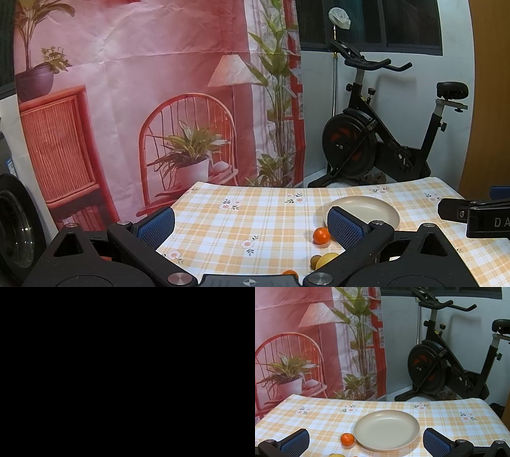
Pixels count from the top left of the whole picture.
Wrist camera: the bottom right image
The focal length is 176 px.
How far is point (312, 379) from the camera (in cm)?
94.6
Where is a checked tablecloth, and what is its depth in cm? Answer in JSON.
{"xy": [327, 419], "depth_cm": 62.2}
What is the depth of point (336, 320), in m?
0.944
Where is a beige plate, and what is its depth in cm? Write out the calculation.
Location: (387, 430)
Edges: (354, 436), (418, 424)
Apparent size = √((418 − 354)² + (436 − 424)²) = 65 px
Real size ≈ 19.8 cm
Depth = focal length × real size ÷ apparent size = 176 × 19.8 ÷ 65 = 53.6 cm
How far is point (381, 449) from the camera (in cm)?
43.0
